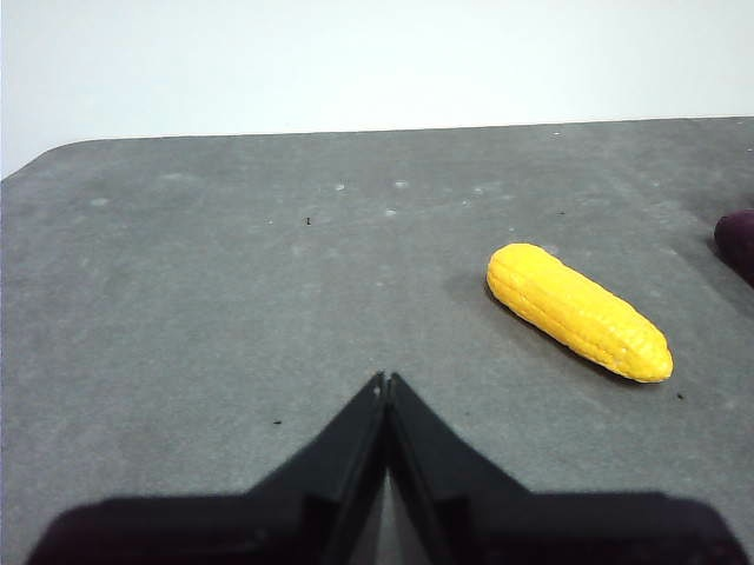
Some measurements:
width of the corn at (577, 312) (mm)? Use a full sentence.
From the image, the width of the corn at (577, 312) is estimated at 43 mm.
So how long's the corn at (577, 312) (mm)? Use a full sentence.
The length of the corn at (577, 312) is about 132 mm.
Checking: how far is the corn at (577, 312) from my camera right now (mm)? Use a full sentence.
The corn at (577, 312) sits 309 mm from the camera.
